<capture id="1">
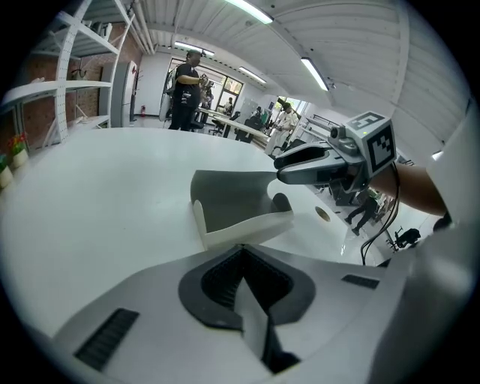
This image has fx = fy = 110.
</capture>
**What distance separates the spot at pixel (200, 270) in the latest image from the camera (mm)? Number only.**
66

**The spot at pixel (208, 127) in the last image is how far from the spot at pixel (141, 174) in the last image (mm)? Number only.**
4788

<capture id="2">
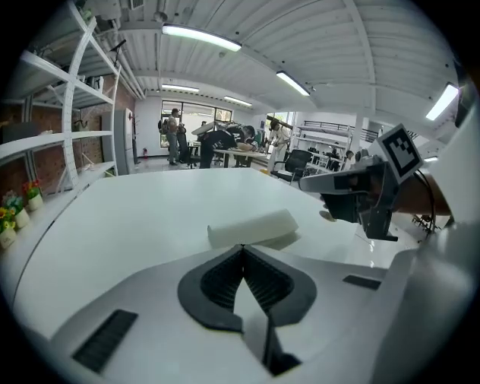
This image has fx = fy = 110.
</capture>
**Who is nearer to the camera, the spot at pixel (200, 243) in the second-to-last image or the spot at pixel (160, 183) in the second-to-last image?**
spot at pixel (200, 243) in the second-to-last image

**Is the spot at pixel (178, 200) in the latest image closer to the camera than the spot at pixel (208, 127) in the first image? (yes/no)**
Yes.

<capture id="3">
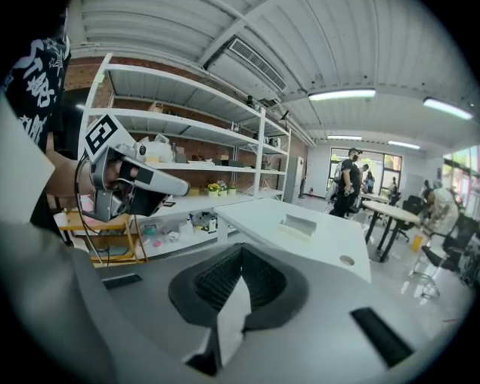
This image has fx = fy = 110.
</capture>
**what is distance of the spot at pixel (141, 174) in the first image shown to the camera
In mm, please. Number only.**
160

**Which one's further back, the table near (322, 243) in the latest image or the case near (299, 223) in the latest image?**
case

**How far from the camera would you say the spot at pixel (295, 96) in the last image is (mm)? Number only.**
1925

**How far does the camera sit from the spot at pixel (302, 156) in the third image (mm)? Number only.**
4644

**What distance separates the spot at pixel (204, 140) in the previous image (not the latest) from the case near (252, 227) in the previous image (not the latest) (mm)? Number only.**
1829

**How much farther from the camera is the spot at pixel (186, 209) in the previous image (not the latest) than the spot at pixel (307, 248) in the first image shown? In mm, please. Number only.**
82

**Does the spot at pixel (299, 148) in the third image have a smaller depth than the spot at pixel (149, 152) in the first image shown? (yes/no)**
No.

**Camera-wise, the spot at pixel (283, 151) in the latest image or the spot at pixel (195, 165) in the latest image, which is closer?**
spot at pixel (195, 165) in the latest image

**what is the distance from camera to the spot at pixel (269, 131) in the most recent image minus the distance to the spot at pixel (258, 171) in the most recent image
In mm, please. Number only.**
493

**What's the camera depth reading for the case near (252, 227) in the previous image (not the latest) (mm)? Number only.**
182

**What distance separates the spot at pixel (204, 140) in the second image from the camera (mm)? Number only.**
1684

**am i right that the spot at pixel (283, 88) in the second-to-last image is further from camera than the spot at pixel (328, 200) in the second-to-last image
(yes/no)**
Yes.

